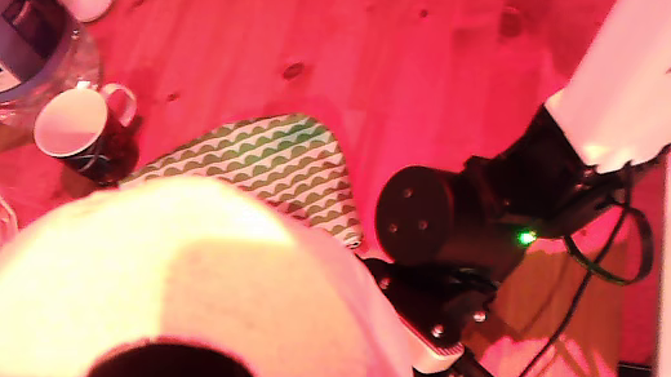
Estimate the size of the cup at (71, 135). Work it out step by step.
Real span ≈ 9.7 cm
Endpoints: (34, 136), (130, 134)
Span in the image = √((130 − 34)² + (136 − 134)²) = 96 px
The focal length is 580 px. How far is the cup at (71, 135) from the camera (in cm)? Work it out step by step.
Distance from the camera = focal length × real span / span in the image = 580 × 9.7 / 96 = 58.6 cm
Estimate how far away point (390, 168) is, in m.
0.580
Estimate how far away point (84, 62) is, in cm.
68.9
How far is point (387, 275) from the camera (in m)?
0.383
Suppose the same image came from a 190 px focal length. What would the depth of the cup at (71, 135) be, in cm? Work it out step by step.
Distance from the camera = focal length × real span / span in the image = 190 × 9.7 / 96 = 19.2 cm
